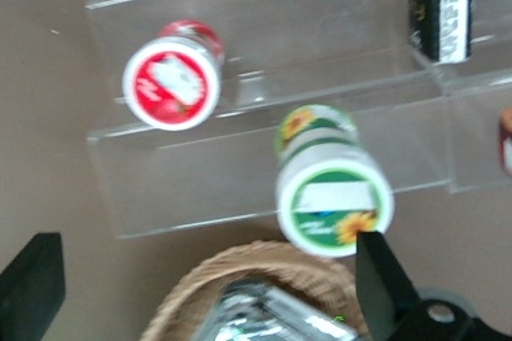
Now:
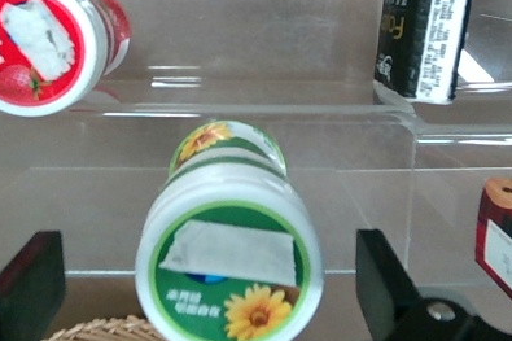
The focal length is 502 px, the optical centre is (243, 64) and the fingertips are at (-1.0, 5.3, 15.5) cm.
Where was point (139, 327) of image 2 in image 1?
[265, 247]
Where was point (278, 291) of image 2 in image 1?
[365, 213]
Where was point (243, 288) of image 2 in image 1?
[344, 215]
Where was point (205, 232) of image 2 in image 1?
[317, 189]
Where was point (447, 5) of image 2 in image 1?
out of view
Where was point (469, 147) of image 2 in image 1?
[487, 88]
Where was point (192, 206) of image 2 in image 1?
[306, 177]
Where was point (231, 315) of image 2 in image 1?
[340, 230]
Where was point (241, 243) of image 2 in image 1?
[339, 191]
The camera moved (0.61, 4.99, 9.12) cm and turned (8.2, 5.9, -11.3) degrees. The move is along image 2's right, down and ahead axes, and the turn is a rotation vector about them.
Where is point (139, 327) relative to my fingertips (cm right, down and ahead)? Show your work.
Same point in image 1: (265, 247)
Lens distortion: small
Corrected for the turn = (265, 247) rotated by (-8.2, -5.9, 11.3) degrees = (167, 330)
Shift in x = 167 - 139 = 28 px
Pixels from centre = 167 - 243 = -76 px
Depth = (focal length · move right - pixels from centre · move ahead) / shift = (502 · 0.61 - (-76) · 9.12) / 28 = (306.22 - (-693.12)) / 28 = 999.34 / 28 = 35.7 cm
Right of the camera ≈ -7.5 cm
Down from the camera ≈ 19.0 cm
Offset = (right, down, depth) - fingertips = (-7.5, 19.0, 35.7) - (-1.0, 5.3, 15.5) = (-6.5, 13.7, 20.2) cm
Between the fingers? no
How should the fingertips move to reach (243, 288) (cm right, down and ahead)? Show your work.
Same point in image 1: (344, 215)
Lens distortion: small
Corrected for the turn = (344, 215) rotated by (-8.2, -5.9, 11.3) degrees = (256, 307)
Shift in y = 307 - 288 = 19 px
Pixels from centre = 307 - 64 = 243 px
Depth = (focal length · move down - pixels from centre · move ahead) / shift = (502 · 4.99 - 243 · 9.12) / 19 = (2504.98 - 2216.16) / 19 = 288.82 / 19 = 15.2 cm
Right of the camera = (x - centre x) · depth / focal length = (243 - 243) · 15.2 / 502 = 0.0 cm
Down from the camera = (y - centre y) · depth / focal length = (288 - 64) · 15.2 / 502 = 6.8 cm
Offset = (right, down, depth) - fingertips = (0.0, 6.8, 15.2) - (-1.0, 5.3, 15.5) = (1.0, 1.5, -0.3) cm
Between the fingers? maybe
